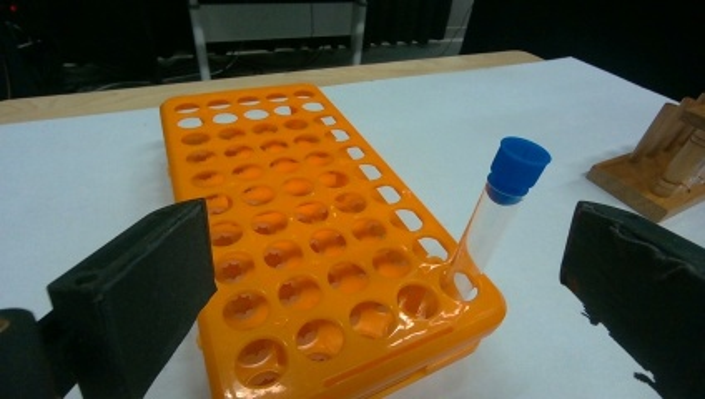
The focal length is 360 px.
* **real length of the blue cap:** 2.2cm
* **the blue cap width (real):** 1.5cm
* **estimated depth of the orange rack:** 14.5cm
